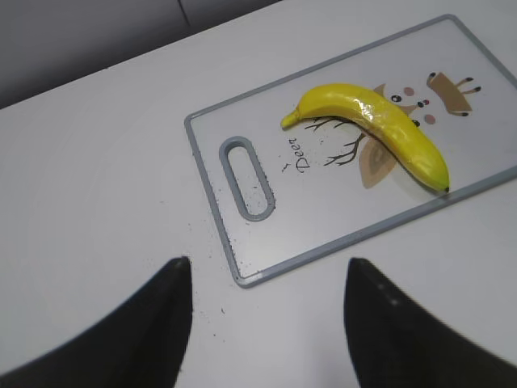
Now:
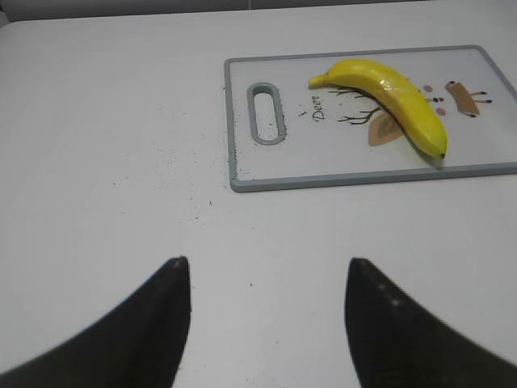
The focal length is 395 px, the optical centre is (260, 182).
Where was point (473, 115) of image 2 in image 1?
[465, 114]
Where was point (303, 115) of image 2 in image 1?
[286, 169]
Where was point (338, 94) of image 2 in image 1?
[315, 128]
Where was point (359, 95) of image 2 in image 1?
[338, 123]
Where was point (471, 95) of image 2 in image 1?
[457, 87]
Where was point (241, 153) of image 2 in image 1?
[236, 238]
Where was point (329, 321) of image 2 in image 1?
out of view
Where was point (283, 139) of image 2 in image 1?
[273, 208]
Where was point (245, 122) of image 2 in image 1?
[229, 195]
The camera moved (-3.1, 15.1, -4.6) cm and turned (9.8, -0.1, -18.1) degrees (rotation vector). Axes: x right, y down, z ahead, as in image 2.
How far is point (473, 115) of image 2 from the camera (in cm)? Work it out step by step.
In image 1: (465, 114)
Lens distortion: small
With the camera's turn undone = (465, 114) rotated by (-9.8, 0.1, 18.1) degrees = (466, 248)
Shift in y = 248 − 115 = 133 px
Pixels from centre = 248 − 182 = 66 px
Depth = (focal length × move down − pixels from centre × move ahead) / shift = (395 × 15.1 − 66 × (-4.6)) / 133 = (5964.5 − (-303.6)) / 133 = 6268.1 / 133 = 47.1 cm
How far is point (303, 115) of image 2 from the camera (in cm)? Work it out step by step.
In image 1: (286, 169)
Lens distortion: small
With the camera's turn undone = (286, 169) rotated by (-9.8, 0.1, 18.1) degrees = (279, 245)
Shift in y = 245 − 115 = 130 px
Pixels from centre = 245 − 182 = 63 px
Depth = (focal length × move down − pixels from centre × move ahead) / shift = (395 × 15.1 − 63 × (-4.6)) / 130 = (5964.5 − (-289.8)) / 130 = 6254.3 / 130 = 48.1 cm
